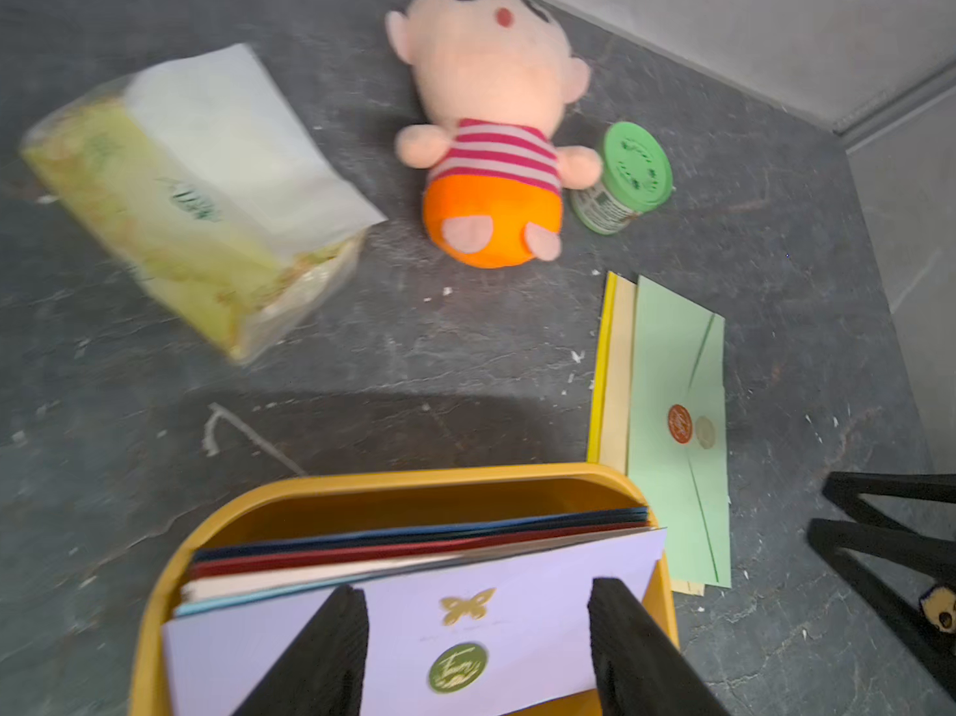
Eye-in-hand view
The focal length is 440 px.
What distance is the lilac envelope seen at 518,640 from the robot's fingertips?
Roughly 14.4 cm.
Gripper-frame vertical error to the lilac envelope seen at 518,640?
Down 12.3 cm.
